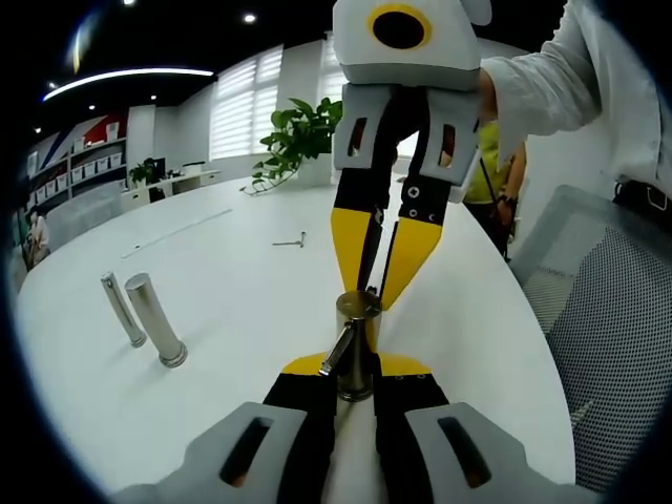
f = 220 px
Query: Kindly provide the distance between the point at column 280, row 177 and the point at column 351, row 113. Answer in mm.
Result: 719 millimeters
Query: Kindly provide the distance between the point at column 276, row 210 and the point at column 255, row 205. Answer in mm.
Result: 95 millimeters
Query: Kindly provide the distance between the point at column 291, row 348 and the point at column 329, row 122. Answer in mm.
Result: 789 millimeters
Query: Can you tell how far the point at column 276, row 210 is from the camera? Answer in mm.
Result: 464 millimeters
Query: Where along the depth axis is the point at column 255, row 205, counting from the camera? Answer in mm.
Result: 513 millimeters
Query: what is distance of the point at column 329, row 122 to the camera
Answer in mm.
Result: 703 millimeters
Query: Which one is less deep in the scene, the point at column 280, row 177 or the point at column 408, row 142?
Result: The point at column 280, row 177
